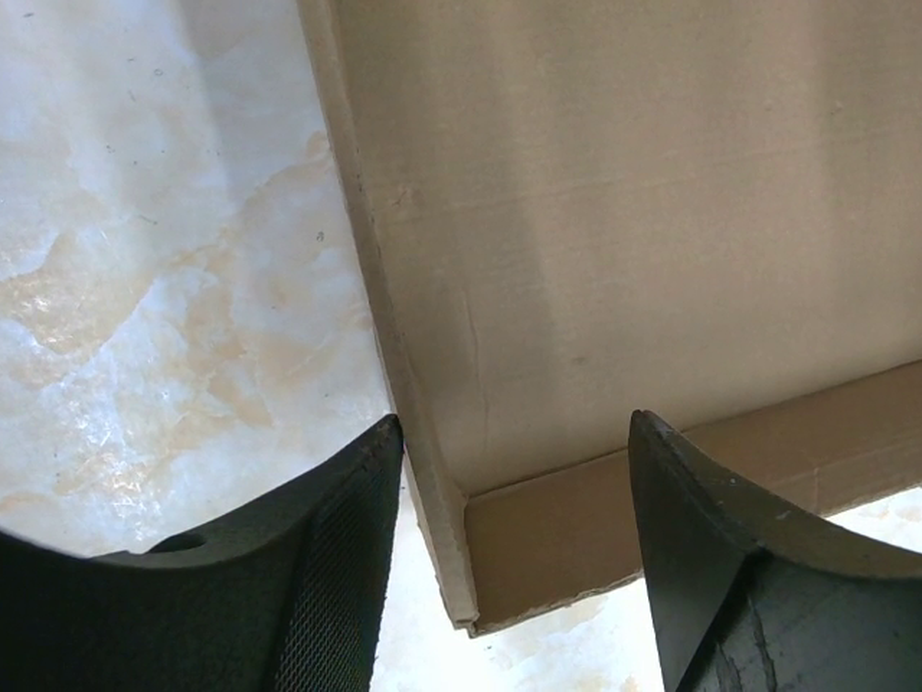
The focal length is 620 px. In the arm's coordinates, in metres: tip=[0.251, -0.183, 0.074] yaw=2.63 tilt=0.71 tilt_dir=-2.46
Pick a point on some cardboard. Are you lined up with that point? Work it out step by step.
Cardboard: at (682, 229)
Going straight down, the gripper lands at: (465, 367)
Gap right in the picture: about 0.077 m
Gap up in the picture: about 0.044 m
Picture right, in the arm's axes = (cos(yaw), sin(yaw)) = (cos(2.63), sin(2.63)) = (-0.872, 0.490)
Picture up, in the arm's axes = (-sin(yaw), cos(yaw)) = (-0.490, -0.872)
Move = gap right * picture right + gap up * picture up = 0.077 * (-0.872, 0.490) + 0.044 * (-0.490, -0.872) = (-0.089, -0.001) m
Goal = tip + move = (0.251, -0.183) + (-0.089, -0.001) = (0.162, -0.184) m
Length of the move = sqrt((-0.089)^2 + (-0.001)^2) = 0.089 m
Lined up (within 0.02 m)? 0.089 >= 0.02, so no
